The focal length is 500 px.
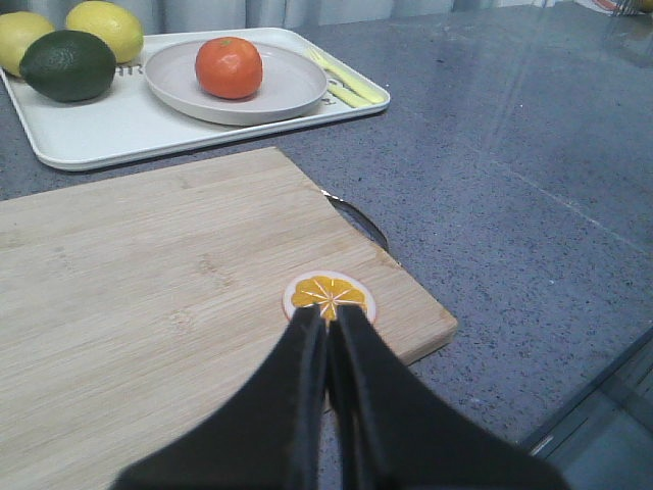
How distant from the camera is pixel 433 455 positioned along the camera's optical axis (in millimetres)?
63

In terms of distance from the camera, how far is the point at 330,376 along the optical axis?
0.113 meters

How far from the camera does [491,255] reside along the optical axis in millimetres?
398

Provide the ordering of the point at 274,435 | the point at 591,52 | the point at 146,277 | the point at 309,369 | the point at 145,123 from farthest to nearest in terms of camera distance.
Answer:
the point at 591,52, the point at 145,123, the point at 146,277, the point at 309,369, the point at 274,435

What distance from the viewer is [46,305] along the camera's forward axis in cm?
28.7

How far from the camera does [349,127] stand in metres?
0.547

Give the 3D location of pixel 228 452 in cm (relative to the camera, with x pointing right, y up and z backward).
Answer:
(-1.2, -2.9, -6.3)

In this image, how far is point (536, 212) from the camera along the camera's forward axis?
0.455m

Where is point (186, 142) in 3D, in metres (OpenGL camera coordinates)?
(-0.127, 0.072, -0.450)

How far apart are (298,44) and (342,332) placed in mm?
672

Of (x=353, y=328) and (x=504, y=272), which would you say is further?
(x=504, y=272)

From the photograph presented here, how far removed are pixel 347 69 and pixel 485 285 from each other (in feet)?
1.244

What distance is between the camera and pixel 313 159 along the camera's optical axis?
48.3 cm

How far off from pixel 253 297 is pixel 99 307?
0.088 metres

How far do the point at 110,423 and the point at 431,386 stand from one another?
0.173 meters

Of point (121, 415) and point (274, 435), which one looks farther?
point (121, 415)

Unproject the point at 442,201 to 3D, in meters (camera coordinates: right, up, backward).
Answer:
(0.103, 0.019, -0.450)

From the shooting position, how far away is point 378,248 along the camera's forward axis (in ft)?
1.188

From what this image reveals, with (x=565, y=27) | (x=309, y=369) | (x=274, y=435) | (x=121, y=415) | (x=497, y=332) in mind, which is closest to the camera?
(x=274, y=435)

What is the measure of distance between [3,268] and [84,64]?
0.244 metres

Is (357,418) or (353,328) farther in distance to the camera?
(353,328)

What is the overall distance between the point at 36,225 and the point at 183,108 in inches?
7.87

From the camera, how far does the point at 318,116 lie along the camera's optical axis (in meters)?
0.524
